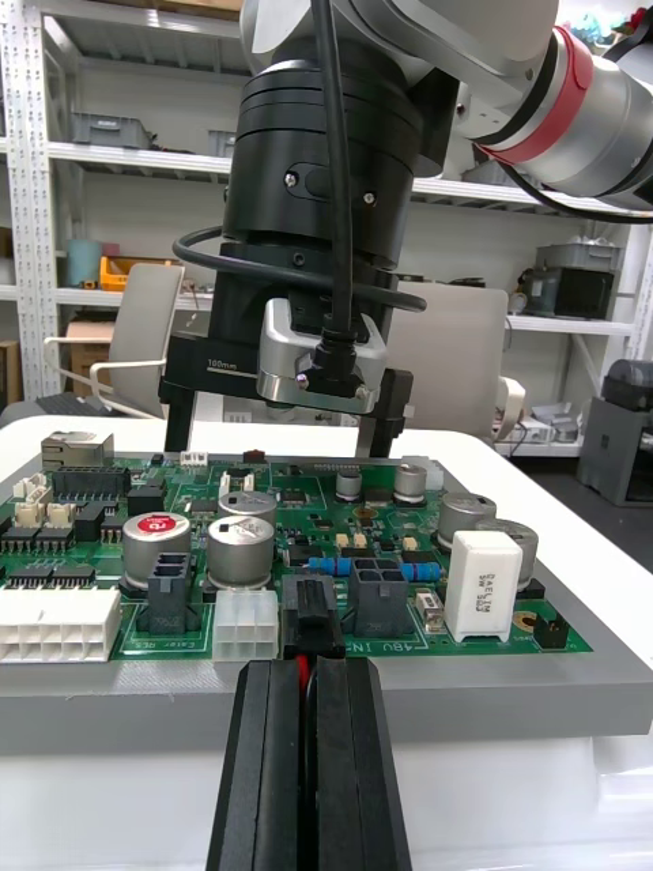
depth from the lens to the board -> Estimated at 0.170 m.
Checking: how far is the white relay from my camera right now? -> It's roughly 0.130 m from the lens.
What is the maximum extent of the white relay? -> It comes to about 0.026 m.
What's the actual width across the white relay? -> Looks like 0.018 m.
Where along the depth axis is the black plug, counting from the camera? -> I'd estimate 0.111 m.
